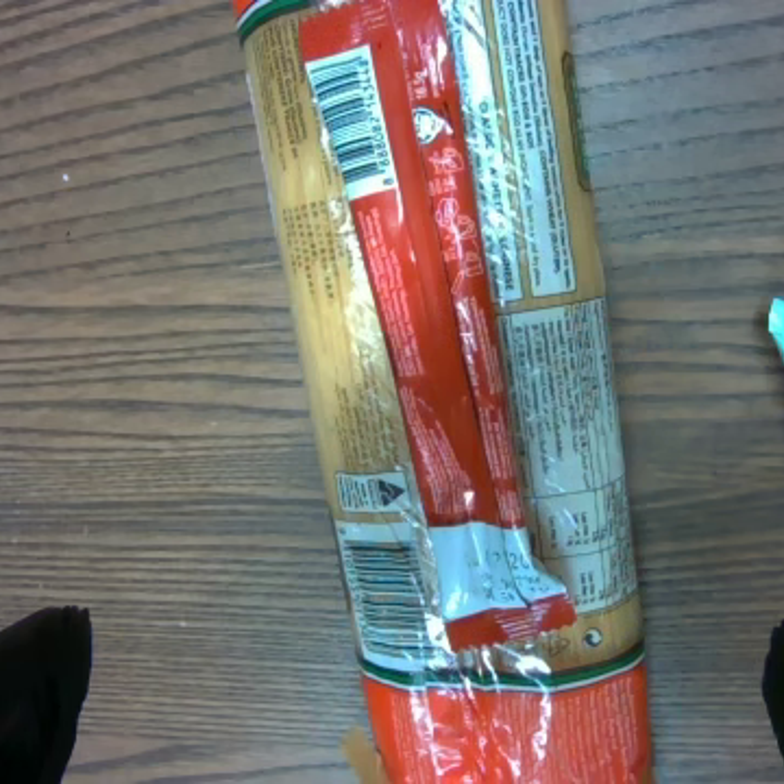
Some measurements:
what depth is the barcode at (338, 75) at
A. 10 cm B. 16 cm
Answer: B
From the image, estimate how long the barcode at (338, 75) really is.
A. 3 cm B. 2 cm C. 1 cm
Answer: A
